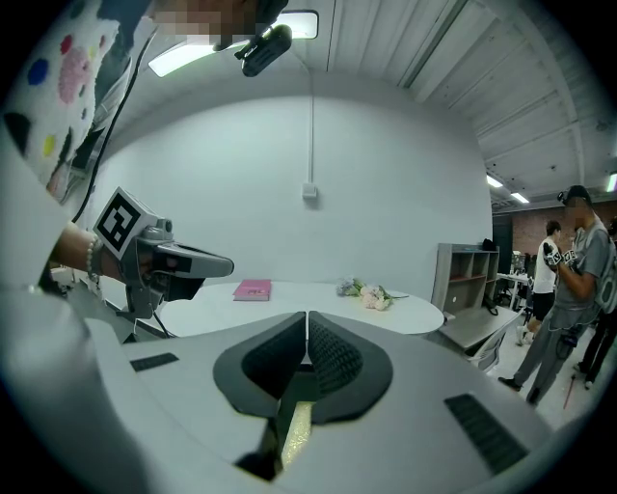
Operator: Looking at this photo, what's the depth of the surface at (343, 245) (metres)?
Robot: 0.910 m from the camera.
Operator: Based on this photo, what's the distance between the surface at (276, 125) and the surface at (343, 245) (metres)?
Robot: ~0.965 m
Operator: How far is the surface at (397, 260) to the surface at (284, 207) (metres)?
Robot: About 0.845 m apart.
Operator: Checking: how far is the surface at (284, 207) from my camera right now (metres)?
Robot: It's 0.888 m away.
